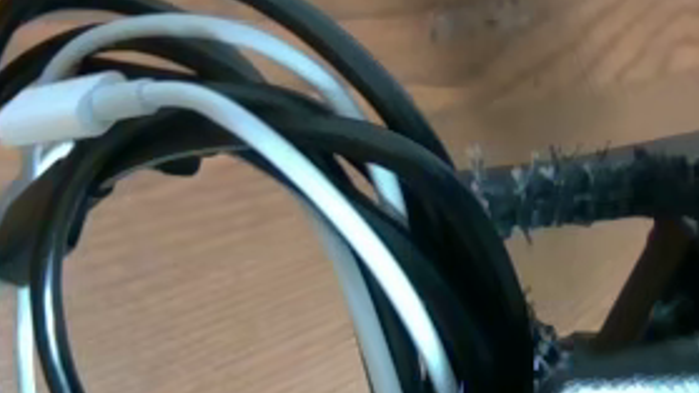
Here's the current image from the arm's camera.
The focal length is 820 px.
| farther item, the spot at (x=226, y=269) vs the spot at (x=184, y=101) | the spot at (x=226, y=269) |
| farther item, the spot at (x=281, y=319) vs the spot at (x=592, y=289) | the spot at (x=592, y=289) |
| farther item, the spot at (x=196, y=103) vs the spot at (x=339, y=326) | the spot at (x=339, y=326) |
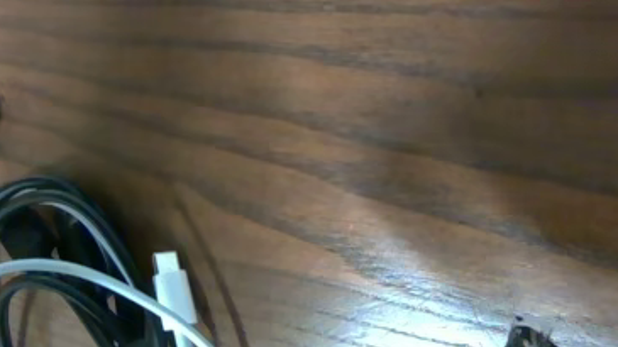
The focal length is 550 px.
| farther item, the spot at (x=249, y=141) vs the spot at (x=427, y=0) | the spot at (x=249, y=141) |
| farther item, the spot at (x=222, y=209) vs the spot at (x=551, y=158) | the spot at (x=222, y=209) |
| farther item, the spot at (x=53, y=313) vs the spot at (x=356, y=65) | the spot at (x=53, y=313) |
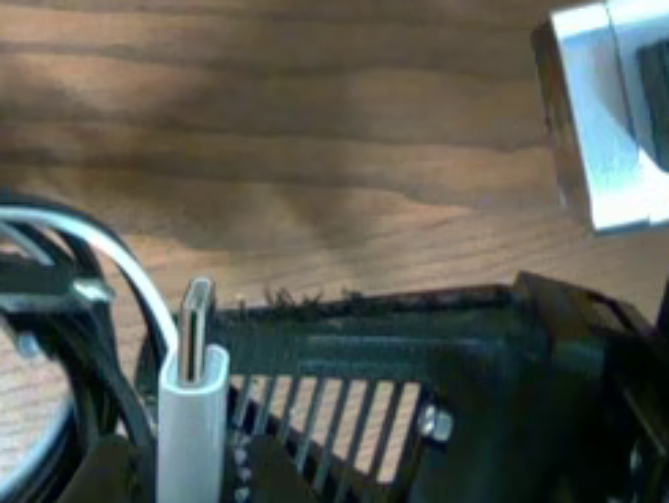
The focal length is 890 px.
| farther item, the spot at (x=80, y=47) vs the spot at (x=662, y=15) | the spot at (x=80, y=47) |
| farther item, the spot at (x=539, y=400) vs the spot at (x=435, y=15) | the spot at (x=435, y=15) |
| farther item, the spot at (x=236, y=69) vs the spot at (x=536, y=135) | the spot at (x=536, y=135) |
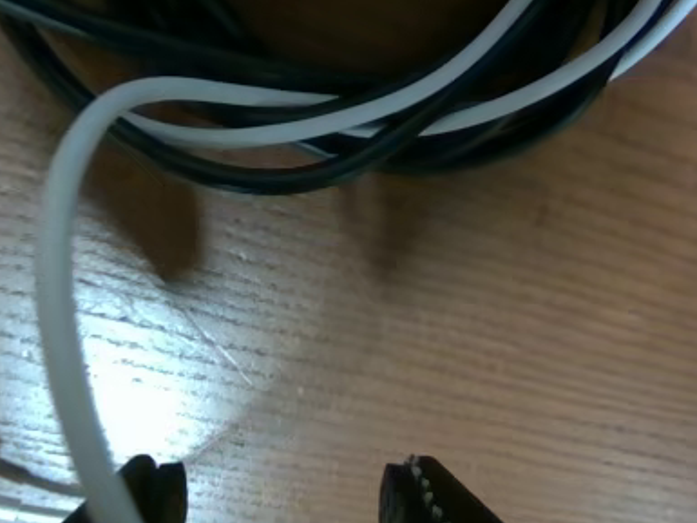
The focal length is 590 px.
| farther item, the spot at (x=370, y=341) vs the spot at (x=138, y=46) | the spot at (x=370, y=341) |
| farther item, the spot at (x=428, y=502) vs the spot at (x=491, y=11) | the spot at (x=491, y=11) |
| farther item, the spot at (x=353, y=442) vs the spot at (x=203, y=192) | the spot at (x=353, y=442) |
